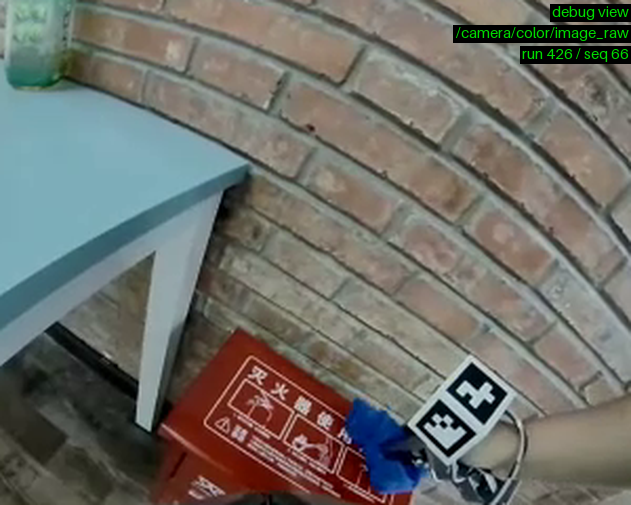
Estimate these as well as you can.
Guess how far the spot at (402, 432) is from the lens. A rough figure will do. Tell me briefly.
That's 395 millimetres.
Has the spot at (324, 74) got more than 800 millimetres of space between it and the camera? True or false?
False
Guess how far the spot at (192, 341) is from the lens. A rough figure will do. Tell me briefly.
It's about 579 millimetres away.
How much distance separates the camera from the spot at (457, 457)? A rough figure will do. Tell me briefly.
Roughly 270 millimetres from the viewpoint.
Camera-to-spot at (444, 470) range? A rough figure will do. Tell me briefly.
285 millimetres or so.
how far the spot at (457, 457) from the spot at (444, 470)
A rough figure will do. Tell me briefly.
The distance is about 33 millimetres.
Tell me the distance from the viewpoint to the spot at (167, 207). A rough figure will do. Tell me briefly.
Roughly 263 millimetres.
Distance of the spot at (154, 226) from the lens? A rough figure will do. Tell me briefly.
256 millimetres.
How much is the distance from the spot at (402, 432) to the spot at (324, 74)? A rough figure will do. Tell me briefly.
About 457 millimetres.
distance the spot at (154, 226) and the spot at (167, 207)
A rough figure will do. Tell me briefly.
Approximately 20 millimetres.
